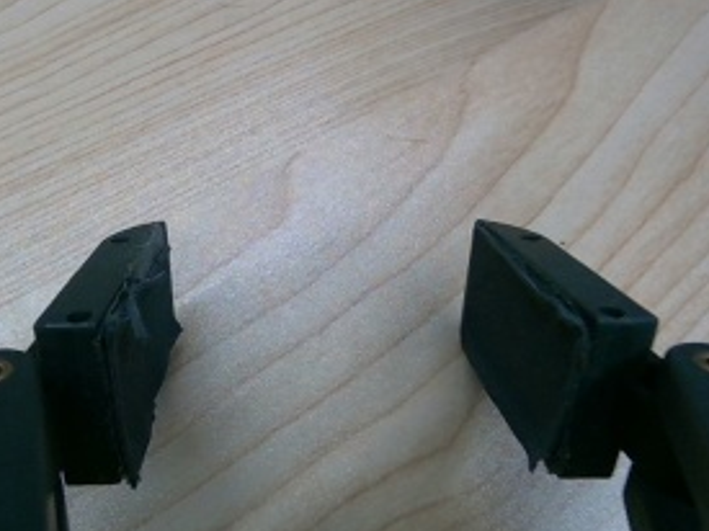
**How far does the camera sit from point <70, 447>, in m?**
About 0.067 m

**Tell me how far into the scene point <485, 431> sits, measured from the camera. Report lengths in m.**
About 0.103 m

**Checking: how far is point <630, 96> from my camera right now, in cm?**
About 14.7 cm

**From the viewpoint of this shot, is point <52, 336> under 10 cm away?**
Yes

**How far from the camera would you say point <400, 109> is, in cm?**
About 13.6 cm

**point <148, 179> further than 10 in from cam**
No

